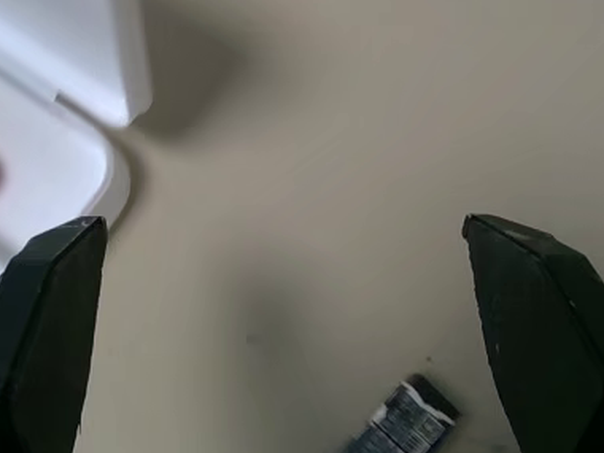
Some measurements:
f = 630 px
Q: Tell me: point [7, 26] or point [585, 422], which is nearer the camera?
A: point [585, 422]
Q: Tell me: the small silver-black clip at [388, 439] or point [600, 59], which is nearer the camera?
A: small silver-black clip at [388, 439]
Q: Tell me: point [401, 410] or point [561, 38], which is nearer the camera?
A: point [401, 410]
Q: Report the depth value at point [167, 302]. (in centimeters) Just the number.
A: 18.1
Q: Estimate the distance from the camera to point [390, 452]. (in centimeters) Just the number.
A: 16.1
Q: Length of the straight line joining point [167, 302] and the small silver-black clip at [388, 439]? (in centimeters) Just the number.
A: 7.1
Q: what's the real distance point [401, 410] to point [585, 422]
(in centimeters) Just the number.
A: 8.4
